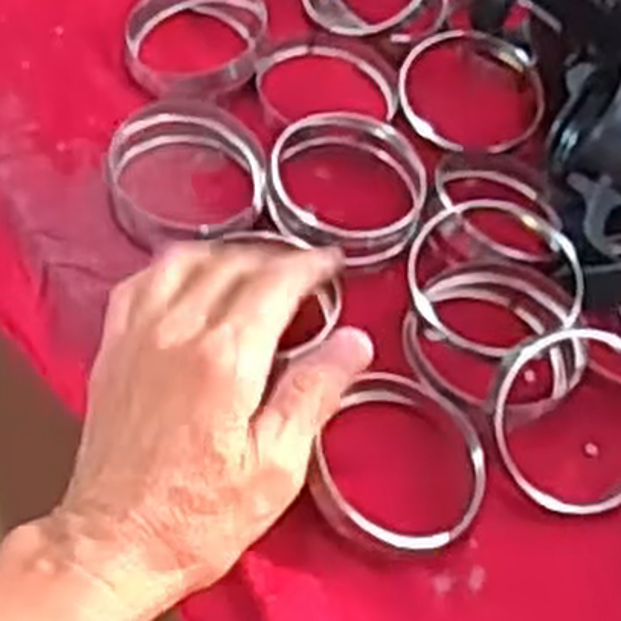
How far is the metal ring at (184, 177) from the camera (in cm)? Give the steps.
Opposite edges: (104, 177), (265, 177)
True size ≈ 7.5 cm
Size in the image = 265 - 104 = 161 px
Focal length ≈ 1160 px
Distance from the camera = focal length · true size / size in the image = 1160 · 7.5 / 161 = 54.0 cm
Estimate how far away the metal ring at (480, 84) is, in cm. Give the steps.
Opposite edges: (397, 90), (544, 90)
True size ≈ 7.4 cm
Size in the image = 544 - 397 = 147 px
Distance from the camera = focal length · true size / size in the image = 1160 · 7.4 / 147 = 58.4 cm
